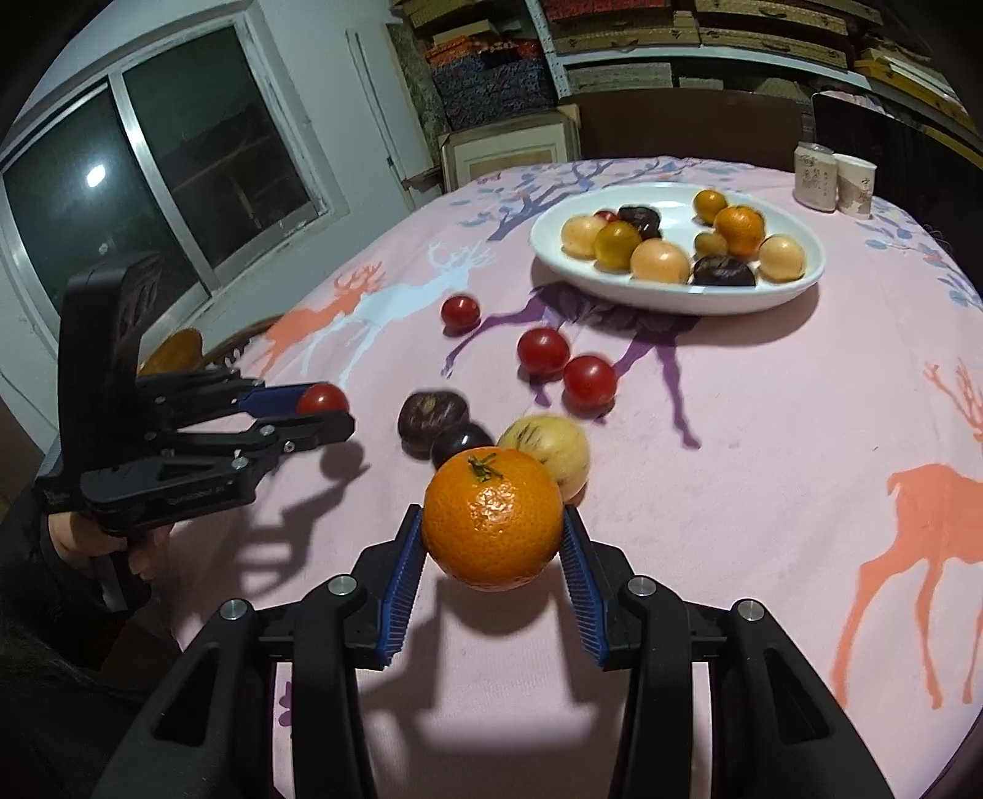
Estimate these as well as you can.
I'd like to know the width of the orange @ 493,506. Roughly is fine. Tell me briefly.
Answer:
Side to side, the width of the orange @ 493,506 is about 4 centimetres.
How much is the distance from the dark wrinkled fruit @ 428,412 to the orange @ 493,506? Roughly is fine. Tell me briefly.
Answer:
As the crow flies, the dark wrinkled fruit @ 428,412 to the orange @ 493,506 is 12 centimetres.
